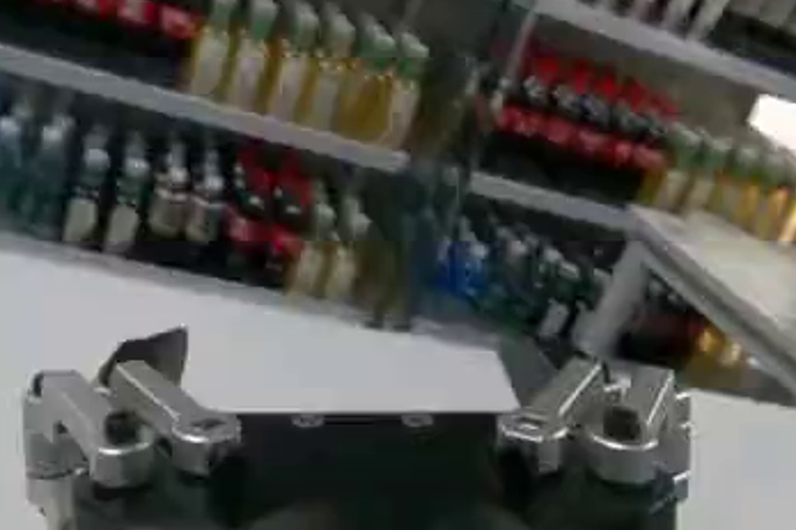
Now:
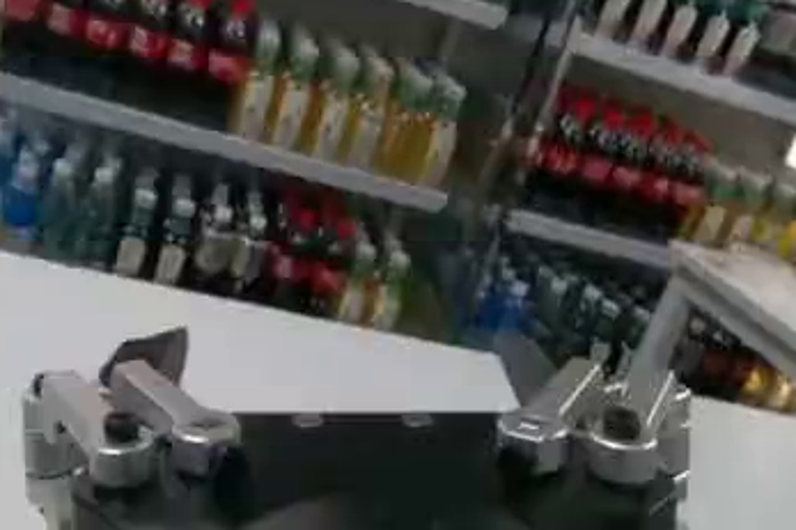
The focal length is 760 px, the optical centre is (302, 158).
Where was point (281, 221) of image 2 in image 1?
[237, 182]
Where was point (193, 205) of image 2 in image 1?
[147, 165]
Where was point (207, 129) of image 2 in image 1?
[161, 88]
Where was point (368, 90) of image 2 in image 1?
[328, 49]
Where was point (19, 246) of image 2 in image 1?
out of view
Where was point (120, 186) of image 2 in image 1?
[70, 146]
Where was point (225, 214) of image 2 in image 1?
[180, 175]
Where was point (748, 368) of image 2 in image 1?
[700, 329]
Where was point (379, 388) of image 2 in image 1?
[315, 384]
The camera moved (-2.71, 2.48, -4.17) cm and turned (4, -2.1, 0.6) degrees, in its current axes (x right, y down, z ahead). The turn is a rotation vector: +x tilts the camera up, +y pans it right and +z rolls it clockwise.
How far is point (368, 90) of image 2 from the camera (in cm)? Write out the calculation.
Same point in image 1: (328, 49)
Lens distortion: small
With the camera's turn undone = (328, 49) rotated by (-4, 2.1, -0.6) degrees = (355, 102)
Parallax in x = 355 - 368 = -13 px
Pixels from centre = 355 - 302 = 53 px
Depth = (focal length * move right - pixels from centre * move ahead) / parallax = (760 * (-2.71) - 53 * (-4.17)) / (-13) = (-2059.6 - (-221.01)) / (-13) = -1838.59 / (-13) = 141.4 cm
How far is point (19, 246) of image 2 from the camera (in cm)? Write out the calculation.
Same point in image 1: out of view, so can't triangulate
Depth: about 133.9 cm
